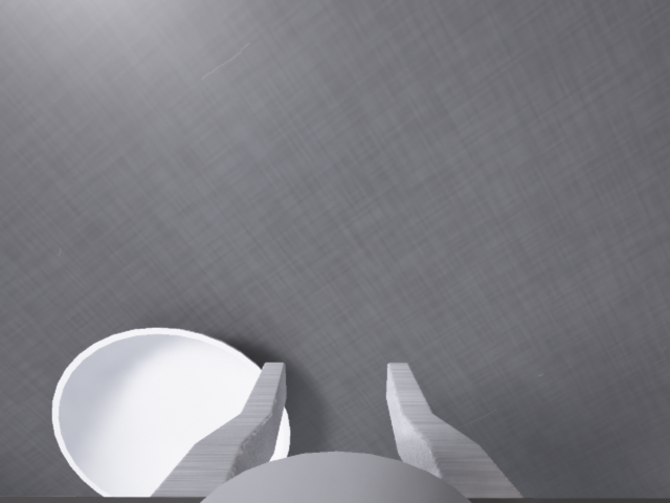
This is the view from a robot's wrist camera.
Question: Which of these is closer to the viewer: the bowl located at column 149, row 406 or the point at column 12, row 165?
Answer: point at column 12, row 165

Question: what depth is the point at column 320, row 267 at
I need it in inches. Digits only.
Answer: 7.2

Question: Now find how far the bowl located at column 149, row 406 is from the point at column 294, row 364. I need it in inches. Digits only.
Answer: 3.4

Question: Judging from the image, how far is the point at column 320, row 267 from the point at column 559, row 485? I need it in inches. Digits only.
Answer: 8.5

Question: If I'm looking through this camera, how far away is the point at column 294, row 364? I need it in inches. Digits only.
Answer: 7.9

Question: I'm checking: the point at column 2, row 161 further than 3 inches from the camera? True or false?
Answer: True.

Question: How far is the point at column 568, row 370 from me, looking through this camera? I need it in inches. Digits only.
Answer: 8.0

